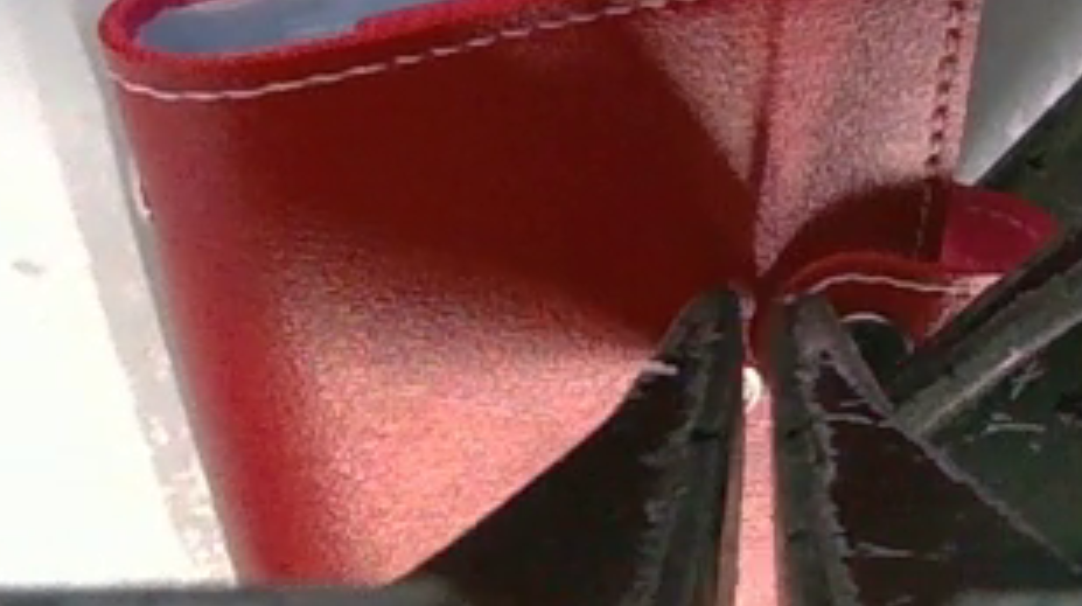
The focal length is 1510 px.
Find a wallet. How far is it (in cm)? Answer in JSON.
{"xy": [512, 117], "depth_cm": 12.9}
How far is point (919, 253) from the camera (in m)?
0.164
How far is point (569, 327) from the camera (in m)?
0.144
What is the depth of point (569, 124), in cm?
13.2
